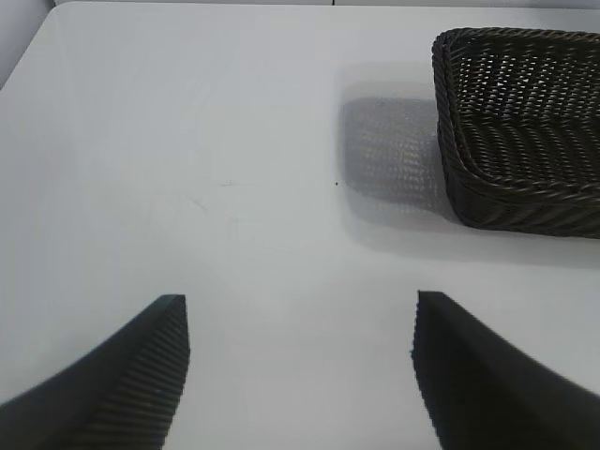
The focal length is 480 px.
Operator: What depth does the camera see the spot at <26, 76> at?
A) 1801 millimetres
B) 3267 millimetres
C) 993 millimetres
D) 548 millimetres
Robot: D)
Operator: depth of the spot at <191, 176>
A) 463 millimetres
B) 310 millimetres
Robot: A)
Operator: Tell me the distance from the viewpoint to the spot at <54, 341>.
A) 98 millimetres
B) 51 millimetres
C) 355 millimetres
D) 186 millimetres
Robot: C)
Operator: Find the depth of the spot at <494, 45>.
A) 972 millimetres
B) 103 millimetres
C) 217 millimetres
D) 459 millimetres
Robot: D)
Operator: Check whether the spot at <93, 159> lies at a greater depth than the spot at <82, 267>.
A) Yes
B) No
Robot: A)
